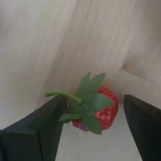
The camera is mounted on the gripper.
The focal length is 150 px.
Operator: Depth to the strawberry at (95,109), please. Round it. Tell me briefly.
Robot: Roughly 0.10 meters from the viewpoint.
